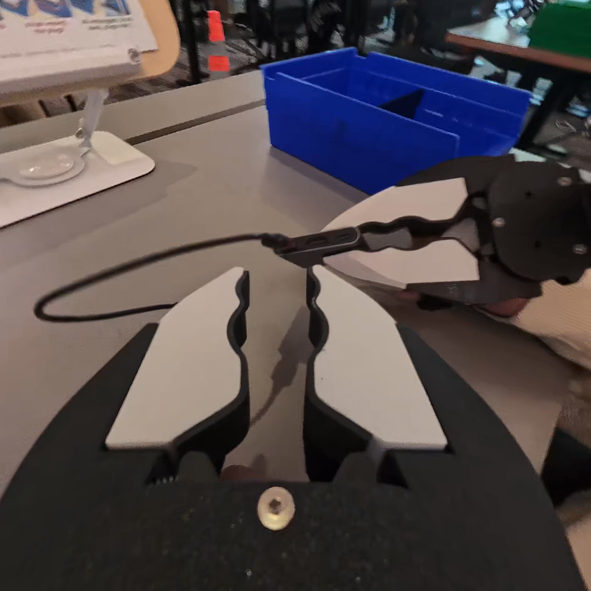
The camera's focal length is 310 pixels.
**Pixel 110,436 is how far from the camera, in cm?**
6.1 cm

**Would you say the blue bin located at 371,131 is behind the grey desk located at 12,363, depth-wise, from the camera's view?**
yes

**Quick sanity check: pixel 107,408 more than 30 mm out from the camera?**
yes

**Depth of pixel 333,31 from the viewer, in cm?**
321.1 cm

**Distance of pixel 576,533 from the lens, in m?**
0.270 m

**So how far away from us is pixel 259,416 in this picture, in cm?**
21.0 cm

